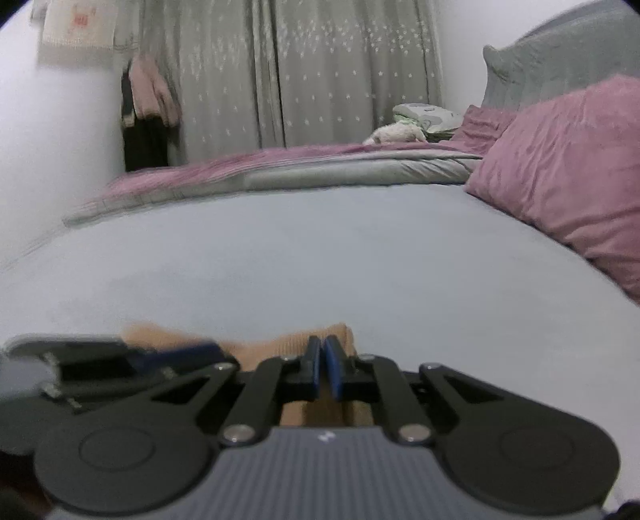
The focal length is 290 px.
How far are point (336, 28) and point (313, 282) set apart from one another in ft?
7.842

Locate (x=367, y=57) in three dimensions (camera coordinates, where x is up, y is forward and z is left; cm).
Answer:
(168.2, 185.9, -33.2)

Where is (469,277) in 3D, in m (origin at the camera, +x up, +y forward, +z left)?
(-0.006, 0.341, -0.180)

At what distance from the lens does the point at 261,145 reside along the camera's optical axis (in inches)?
87.34

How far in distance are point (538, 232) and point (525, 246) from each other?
0.271ft

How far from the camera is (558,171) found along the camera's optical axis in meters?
0.369

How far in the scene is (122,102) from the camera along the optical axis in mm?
1847

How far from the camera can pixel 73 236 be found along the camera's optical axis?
81.0cm

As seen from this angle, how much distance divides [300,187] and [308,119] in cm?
154.8

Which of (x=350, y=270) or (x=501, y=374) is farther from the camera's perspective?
(x=350, y=270)

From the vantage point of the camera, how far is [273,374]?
9.6 centimetres

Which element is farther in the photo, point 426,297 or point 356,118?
point 356,118

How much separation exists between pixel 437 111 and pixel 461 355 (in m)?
1.833

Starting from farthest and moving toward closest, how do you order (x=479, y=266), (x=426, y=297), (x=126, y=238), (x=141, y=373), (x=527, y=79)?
(x=527, y=79) → (x=126, y=238) → (x=479, y=266) → (x=426, y=297) → (x=141, y=373)

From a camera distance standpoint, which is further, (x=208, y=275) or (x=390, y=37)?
(x=390, y=37)

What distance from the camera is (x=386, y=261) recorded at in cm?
39.9

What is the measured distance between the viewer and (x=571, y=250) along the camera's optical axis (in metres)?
0.359

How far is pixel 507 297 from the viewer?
0.292 metres

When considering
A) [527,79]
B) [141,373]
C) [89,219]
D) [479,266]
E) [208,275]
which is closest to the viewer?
[141,373]

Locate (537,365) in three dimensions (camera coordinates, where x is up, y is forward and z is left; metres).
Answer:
(-0.080, 0.201, -0.185)

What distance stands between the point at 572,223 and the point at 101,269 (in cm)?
86.1

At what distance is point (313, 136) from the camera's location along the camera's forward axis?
7.102 feet

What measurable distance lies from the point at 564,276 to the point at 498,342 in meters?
0.186
